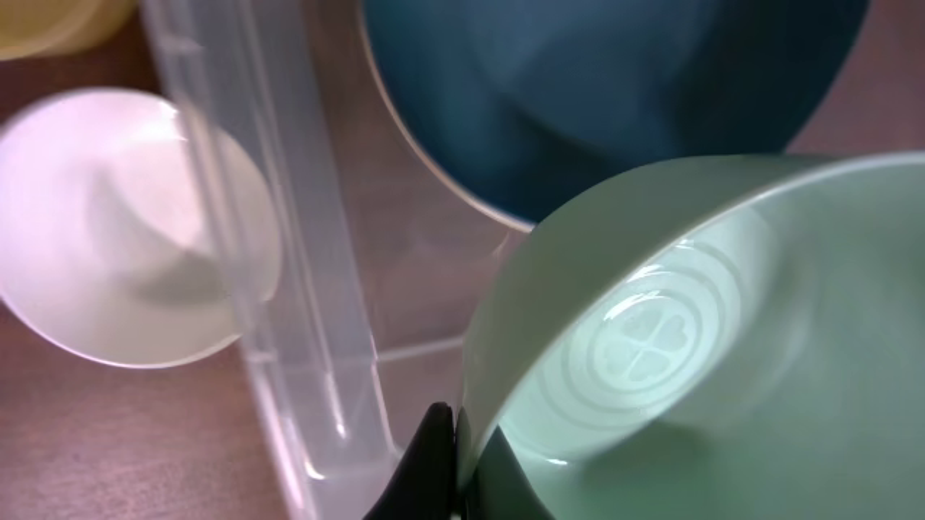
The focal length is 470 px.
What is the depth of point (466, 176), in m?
0.205
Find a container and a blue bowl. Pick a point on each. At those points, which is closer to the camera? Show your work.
Container: at (393, 252), depth ≈ 26.3 cm
Blue bowl: at (551, 93), depth ≈ 23.5 cm
Depths: 23.5 < 26.3
Answer: blue bowl
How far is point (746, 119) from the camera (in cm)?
21.9
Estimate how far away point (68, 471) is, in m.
0.261
